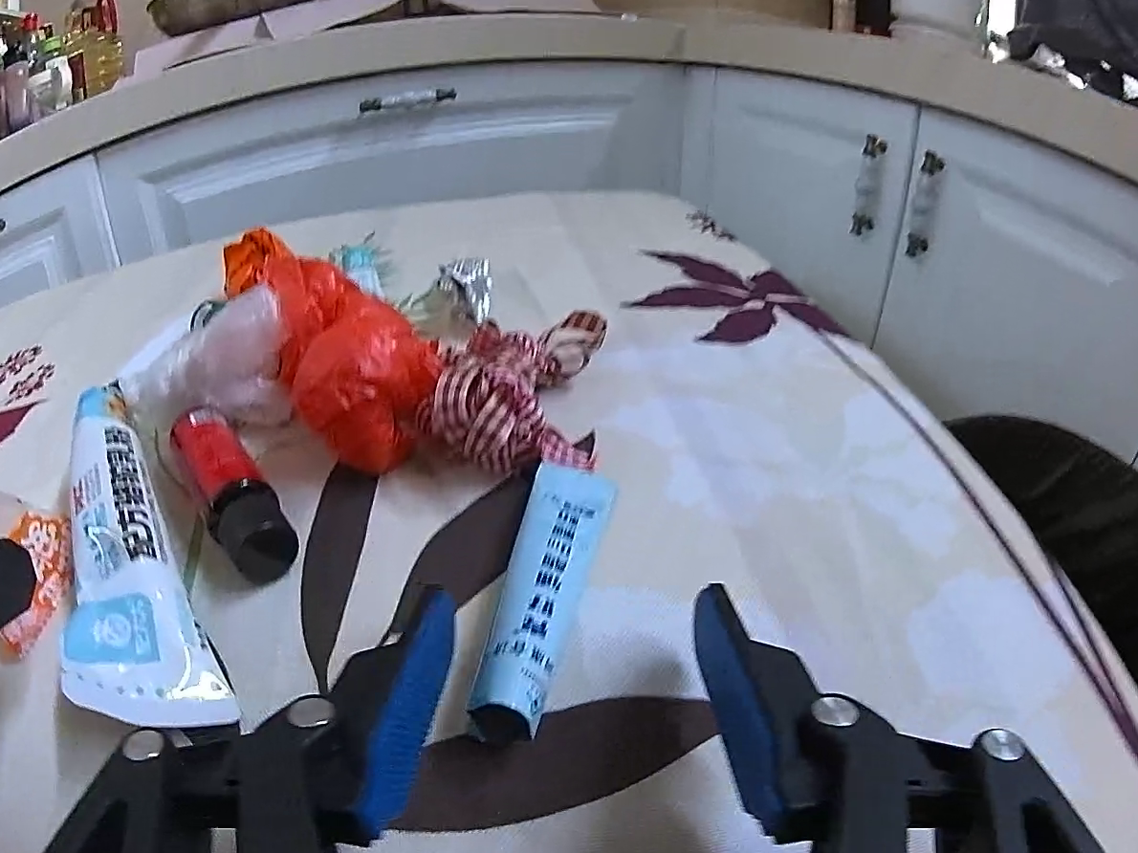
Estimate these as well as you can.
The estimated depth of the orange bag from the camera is 15.7 cm.
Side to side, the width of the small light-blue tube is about 1.7 cm.
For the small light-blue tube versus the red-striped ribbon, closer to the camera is the small light-blue tube.
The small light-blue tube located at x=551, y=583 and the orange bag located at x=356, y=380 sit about 8.0 cm from each other.
